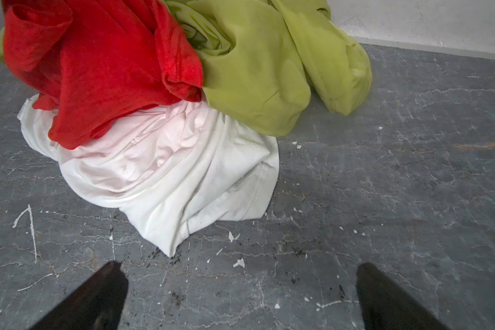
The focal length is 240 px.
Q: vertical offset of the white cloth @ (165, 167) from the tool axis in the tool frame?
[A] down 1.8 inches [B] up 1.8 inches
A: [A] down 1.8 inches
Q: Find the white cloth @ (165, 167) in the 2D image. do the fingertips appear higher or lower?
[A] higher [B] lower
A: [B] lower
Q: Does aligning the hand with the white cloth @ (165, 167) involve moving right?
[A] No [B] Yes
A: [A] No
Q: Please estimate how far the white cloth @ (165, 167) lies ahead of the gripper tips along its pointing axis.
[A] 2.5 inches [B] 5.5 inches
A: [B] 5.5 inches
